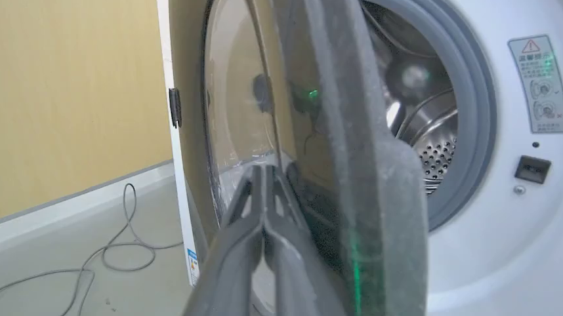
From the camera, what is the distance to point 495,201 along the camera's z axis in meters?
0.318

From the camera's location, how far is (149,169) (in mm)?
1211

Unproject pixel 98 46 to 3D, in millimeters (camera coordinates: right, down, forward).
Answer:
(-554, -341, 931)

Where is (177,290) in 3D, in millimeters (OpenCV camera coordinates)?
(-249, 318, 752)

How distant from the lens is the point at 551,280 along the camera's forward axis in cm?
29.6

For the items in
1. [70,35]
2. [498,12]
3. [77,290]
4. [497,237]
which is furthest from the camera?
[70,35]

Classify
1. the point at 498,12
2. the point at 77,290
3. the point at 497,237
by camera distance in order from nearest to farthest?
the point at 498,12 < the point at 497,237 < the point at 77,290

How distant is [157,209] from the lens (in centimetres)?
107.9

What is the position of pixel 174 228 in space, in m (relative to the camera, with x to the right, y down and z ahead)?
(-0.333, 0.221, 0.985)

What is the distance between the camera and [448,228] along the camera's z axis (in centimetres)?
35.4

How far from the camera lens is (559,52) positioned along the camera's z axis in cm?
25.3

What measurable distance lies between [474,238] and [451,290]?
69mm

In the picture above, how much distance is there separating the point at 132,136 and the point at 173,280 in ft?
1.865

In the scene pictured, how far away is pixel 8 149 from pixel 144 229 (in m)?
0.438

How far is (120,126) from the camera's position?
3.494 ft

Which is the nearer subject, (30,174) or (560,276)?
(560,276)

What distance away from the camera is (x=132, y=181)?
3.807 ft

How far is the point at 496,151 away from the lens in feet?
1.000

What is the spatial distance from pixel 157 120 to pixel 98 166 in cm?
26.3

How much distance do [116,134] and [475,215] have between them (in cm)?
106.2

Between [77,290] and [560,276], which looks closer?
[560,276]

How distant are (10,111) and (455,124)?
1024 mm

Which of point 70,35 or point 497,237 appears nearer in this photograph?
point 497,237
